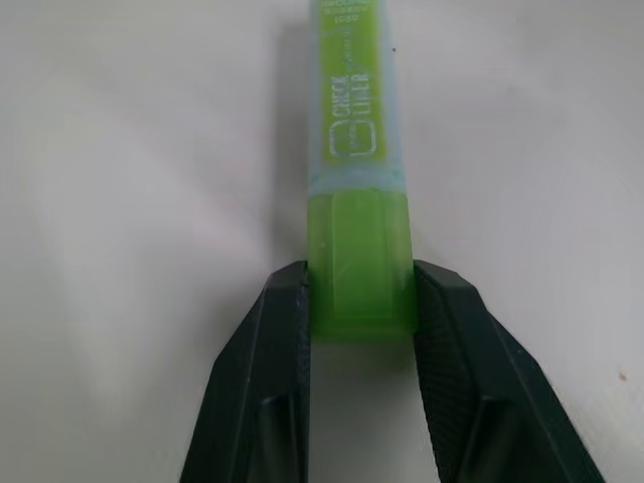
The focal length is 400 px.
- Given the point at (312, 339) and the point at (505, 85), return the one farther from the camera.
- Looks like the point at (505, 85).
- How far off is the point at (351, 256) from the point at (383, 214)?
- 0.012 m
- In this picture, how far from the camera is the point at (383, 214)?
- The camera is 0.086 m from the point at (383, 214).
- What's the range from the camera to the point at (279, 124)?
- It's about 0.116 m away.
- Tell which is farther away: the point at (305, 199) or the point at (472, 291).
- The more distant is the point at (305, 199).
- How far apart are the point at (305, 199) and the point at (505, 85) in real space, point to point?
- 0.067 m or so.
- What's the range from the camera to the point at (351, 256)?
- 0.083 m.
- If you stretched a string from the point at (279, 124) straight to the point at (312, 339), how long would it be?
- Just about 0.063 m.
